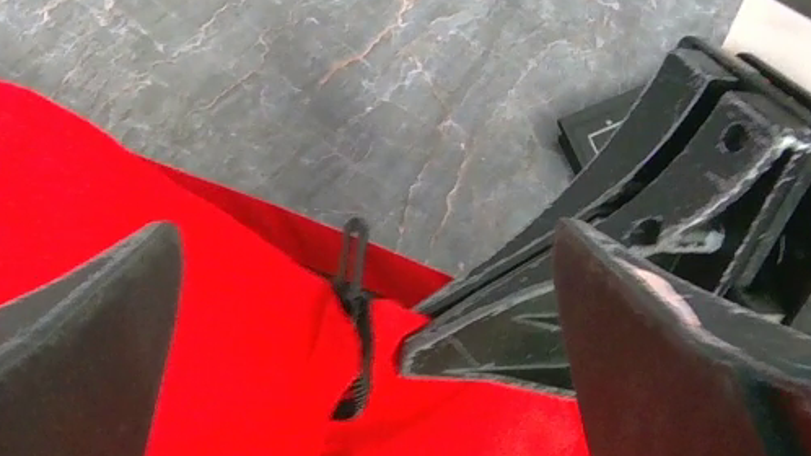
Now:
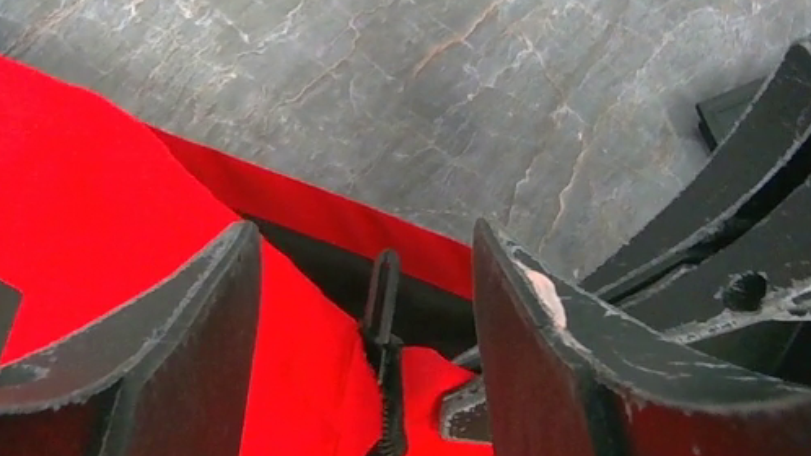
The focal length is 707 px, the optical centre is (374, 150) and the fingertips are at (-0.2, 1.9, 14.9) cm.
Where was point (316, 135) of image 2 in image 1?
[229, 141]
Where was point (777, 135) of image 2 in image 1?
[660, 120]
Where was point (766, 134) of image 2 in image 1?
[652, 119]
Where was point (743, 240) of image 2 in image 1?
[640, 196]
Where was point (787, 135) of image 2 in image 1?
[668, 119]
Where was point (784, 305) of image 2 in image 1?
[673, 238]
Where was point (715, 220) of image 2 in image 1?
[618, 184]
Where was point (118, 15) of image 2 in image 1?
[29, 19]
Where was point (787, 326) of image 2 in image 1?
[671, 257]
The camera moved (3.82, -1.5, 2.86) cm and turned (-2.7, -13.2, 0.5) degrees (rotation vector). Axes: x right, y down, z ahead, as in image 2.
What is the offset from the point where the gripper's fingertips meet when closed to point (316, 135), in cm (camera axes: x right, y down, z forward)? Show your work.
In image 1: (229, 141)
Lens distortion: small
Without the rotation = (229, 141) rotated by (2.7, 13.2, -0.5) degrees = (394, 109)
Parallax in x = 394 - 316 = 78 px
Pixels from centre = 394 - 374 = 20 px
Depth = (focal length · move right - pixels from centre · move ahead) / parallax = (707 · 3.82 - 20 · 2.86) / 78 = (2700.74 - 57.2) / 78 = 2643.54 / 78 = 33.9 cm
Right of the camera = (x - centre x) · depth / focal length = (316 - 374) · 33.9 / 707 = -2.8 cm
Down from the camera = (y - centre y) · depth / focal length = (135 - 150) · 33.9 / 707 = -0.7 cm
From the fingertips = (right, down, depth) - fingertips = (-2.8, -0.7, 33.9) - (-0.2, 1.9, 14.9) = (-2.6, -2.6, 19.0) cm
Between the fingers? no
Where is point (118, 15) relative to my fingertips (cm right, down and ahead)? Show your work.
In image 1: (29, 19)
Lens distortion: small
Without the rotation = (29, 19) rotated by (2.7, 13.2, -0.5) degrees = (210, -2)
Parallax in x = 210 - 118 = 92 px
Pixels from centre = 210 - 374 = -164 px
Depth = (focal length · move right - pixels from centre · move ahead) / parallax = (707 · 3.82 - (-164) · 2.86) / 92 = (2700.74 - (-469.04)) / 92 = 3169.78 / 92 = 34.5 cm
Right of the camera = (x - centre x) · depth / focal length = (118 - 374) · 34.5 / 707 = -12.5 cm
Down from the camera = (y - centre y) · depth / focal length = (15 - 150) · 34.5 / 707 = -6.6 cm
From the fingertips = (right, down, depth) - fingertips = (-12.5, -6.6, 34.5) - (-0.2, 1.9, 14.9) = (-12.3, -8.5, 19.6) cm
Between the fingers? no
